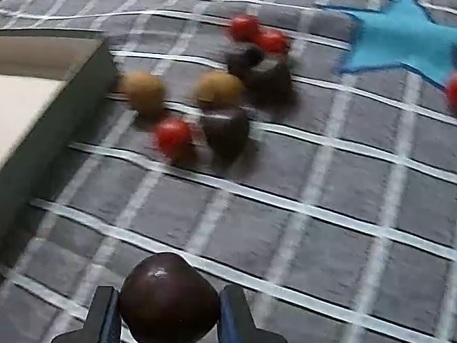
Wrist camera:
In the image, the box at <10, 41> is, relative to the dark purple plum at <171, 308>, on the left.
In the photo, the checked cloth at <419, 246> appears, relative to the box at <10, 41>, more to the right.
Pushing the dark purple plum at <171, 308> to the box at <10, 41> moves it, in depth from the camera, farther
